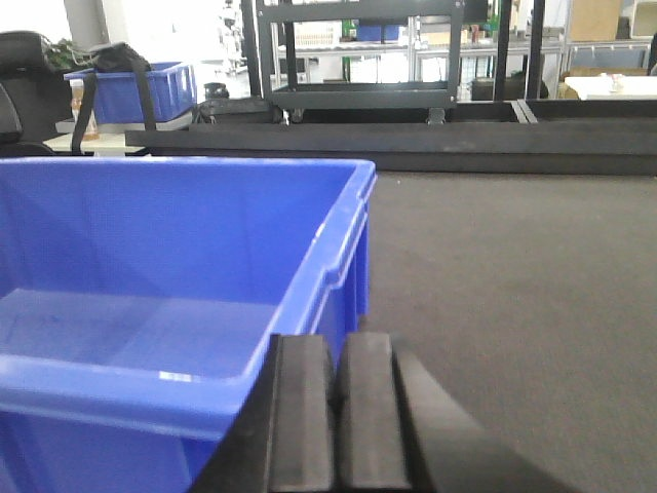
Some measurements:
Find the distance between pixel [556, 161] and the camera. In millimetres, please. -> 988 mm
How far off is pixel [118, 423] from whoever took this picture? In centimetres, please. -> 20.3 cm
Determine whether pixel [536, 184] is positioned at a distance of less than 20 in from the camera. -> nope
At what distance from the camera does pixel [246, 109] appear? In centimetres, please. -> 159.8 cm
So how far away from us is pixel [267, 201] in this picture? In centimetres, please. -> 52.4 cm
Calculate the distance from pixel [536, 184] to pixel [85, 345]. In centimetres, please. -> 77.9 cm
